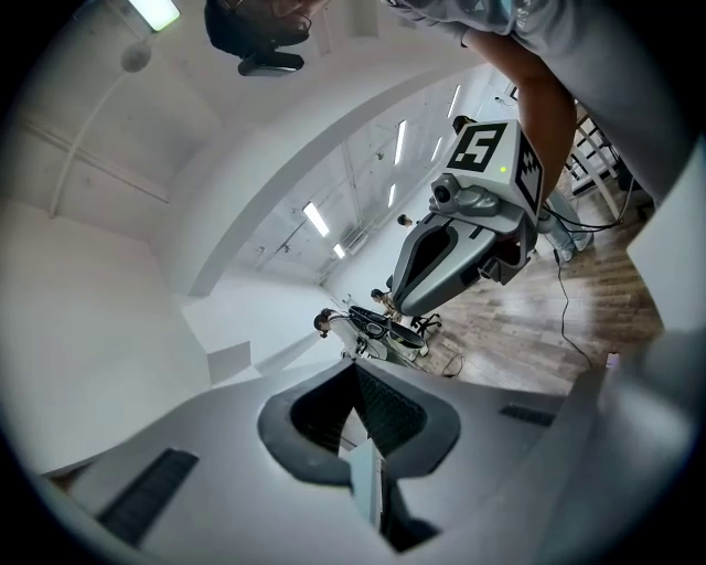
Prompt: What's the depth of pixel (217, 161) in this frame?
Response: The camera depth at pixel (217, 161) is 1.01 m.

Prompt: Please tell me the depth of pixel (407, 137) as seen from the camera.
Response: The depth of pixel (407, 137) is 3.34 m.

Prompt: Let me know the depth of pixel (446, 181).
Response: In camera coordinates, pixel (446, 181) has a depth of 0.14 m.

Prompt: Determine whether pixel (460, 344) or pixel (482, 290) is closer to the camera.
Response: Weighing pixel (460, 344) against pixel (482, 290) for camera distance, the nearer is pixel (460, 344).

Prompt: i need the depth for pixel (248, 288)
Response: Relative to the camera, pixel (248, 288) sits at a depth of 2.20 m.

